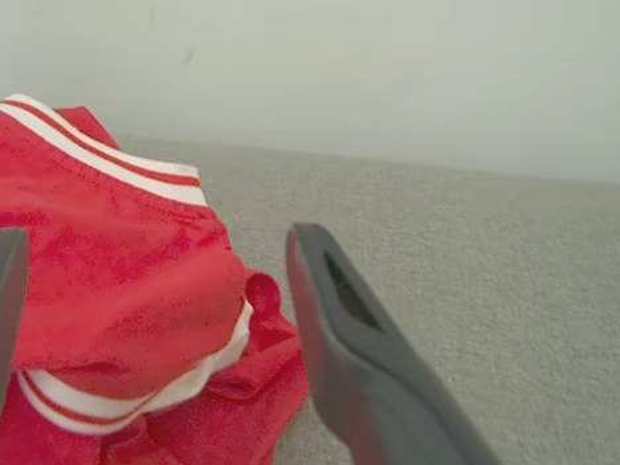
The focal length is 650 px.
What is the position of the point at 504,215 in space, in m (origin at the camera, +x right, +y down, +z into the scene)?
(0.110, -0.010, 0.406)

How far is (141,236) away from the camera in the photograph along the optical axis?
0.693 feet

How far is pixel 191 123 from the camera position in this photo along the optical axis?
0.603m

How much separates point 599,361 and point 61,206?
0.243 metres

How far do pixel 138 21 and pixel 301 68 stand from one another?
5.82 inches

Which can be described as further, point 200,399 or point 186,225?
point 200,399

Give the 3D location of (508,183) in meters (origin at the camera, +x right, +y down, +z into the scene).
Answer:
(0.124, -0.032, 0.447)

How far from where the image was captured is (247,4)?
541mm

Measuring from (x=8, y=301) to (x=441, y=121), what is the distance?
0.534 metres

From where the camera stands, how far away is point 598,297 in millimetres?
351

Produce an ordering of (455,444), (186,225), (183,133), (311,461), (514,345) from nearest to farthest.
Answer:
1. (455,444)
2. (186,225)
3. (311,461)
4. (514,345)
5. (183,133)

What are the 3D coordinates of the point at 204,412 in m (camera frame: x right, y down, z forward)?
(-0.041, 0.071, 0.252)

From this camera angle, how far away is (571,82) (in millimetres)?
569

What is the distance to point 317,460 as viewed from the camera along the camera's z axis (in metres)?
0.253

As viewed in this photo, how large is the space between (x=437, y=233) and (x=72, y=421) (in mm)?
253

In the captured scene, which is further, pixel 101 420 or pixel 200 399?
pixel 200 399

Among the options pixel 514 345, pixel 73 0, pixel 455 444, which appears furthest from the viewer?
pixel 73 0

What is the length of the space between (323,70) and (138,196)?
14.77 inches

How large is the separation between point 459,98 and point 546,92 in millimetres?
67

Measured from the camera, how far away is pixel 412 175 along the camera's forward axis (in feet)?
1.441

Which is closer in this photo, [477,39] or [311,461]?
[311,461]

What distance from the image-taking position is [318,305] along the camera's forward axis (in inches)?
3.82

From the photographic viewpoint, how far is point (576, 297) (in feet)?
1.151
